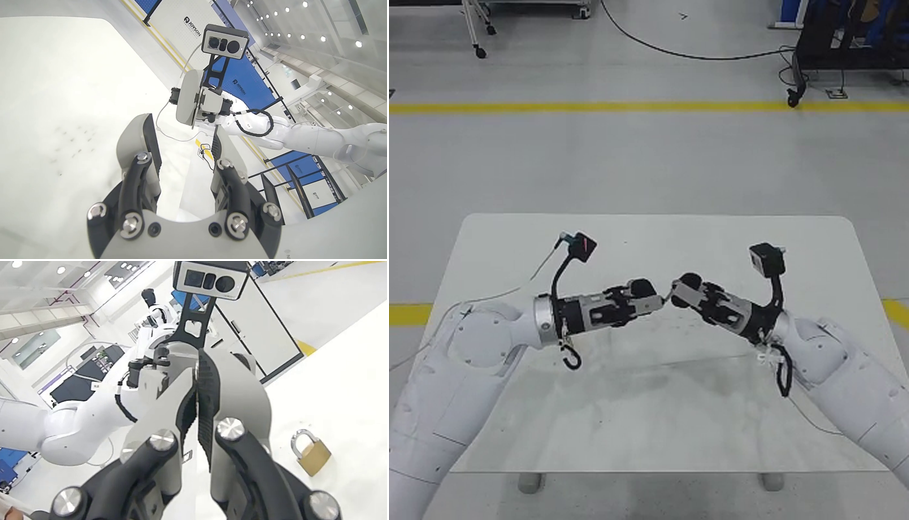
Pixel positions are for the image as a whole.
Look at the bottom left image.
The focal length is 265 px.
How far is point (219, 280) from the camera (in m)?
0.240
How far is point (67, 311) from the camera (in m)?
6.616
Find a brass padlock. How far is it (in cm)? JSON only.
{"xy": [310, 451], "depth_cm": 35.9}
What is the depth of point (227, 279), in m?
0.239
